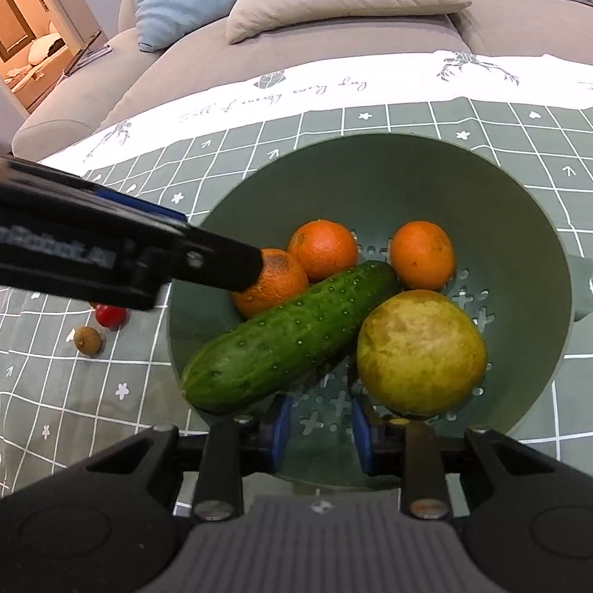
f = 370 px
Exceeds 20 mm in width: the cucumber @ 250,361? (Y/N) Y.
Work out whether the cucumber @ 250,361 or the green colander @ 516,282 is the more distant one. The green colander.
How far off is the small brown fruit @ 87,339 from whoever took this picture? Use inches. 10.5 in.
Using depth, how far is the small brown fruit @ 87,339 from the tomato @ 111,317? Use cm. 3.0 cm.
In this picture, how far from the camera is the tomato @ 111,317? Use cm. 27.6 cm.
